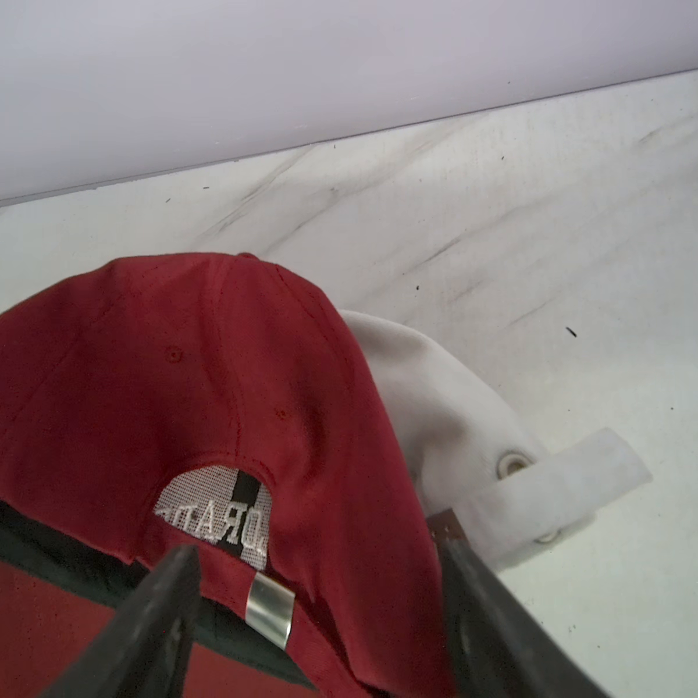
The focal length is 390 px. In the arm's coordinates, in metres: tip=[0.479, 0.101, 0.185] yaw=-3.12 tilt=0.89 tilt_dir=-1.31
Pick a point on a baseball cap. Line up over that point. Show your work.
Baseball cap: at (160, 410)
Where the gripper would land: (391, 535)
Error right in the image ≈ -0.090 m
Error up in the image ≈ 0.050 m
Image right, in the arm's axes = (cos(yaw), sin(yaw)) = (cos(-3.12), sin(-3.12)) = (-1.000, -0.022)
Image up, in the arm's axes = (-sin(yaw), cos(yaw)) = (0.022, -1.000)
Move = error right · image right + error up · image up = -0.090 · (-1.000, -0.022) + 0.050 · (0.022, -1.000) = (0.091, -0.048) m
Goal = tip + move = (0.479, 0.101) + (0.091, -0.048) = (0.570, 0.053) m
Length of the move = √(0.091² + (-0.048)²) = 0.103 m
Lined up before the move (within 0.02 m)? 0.103 ≥ 0.02, so no
